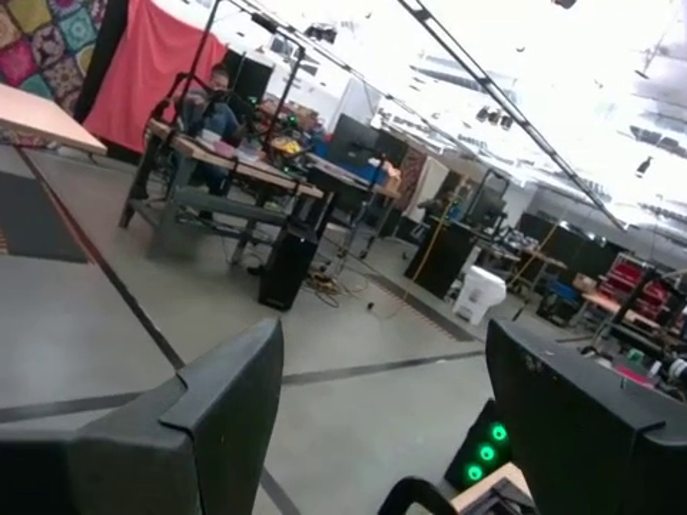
| depth reading for the point at column 39, row 415 | 160 cm |
| depth to the point at column 644, row 182 | 485 cm |
| closest to lens, the point at column 35, row 269 or the point at column 511, row 86 | the point at column 35, row 269 |
| camera distance the point at column 633, row 231 minus the point at column 377, row 348 | 141 cm |
| camera-to-point at column 667, row 236 distance | 477 cm |
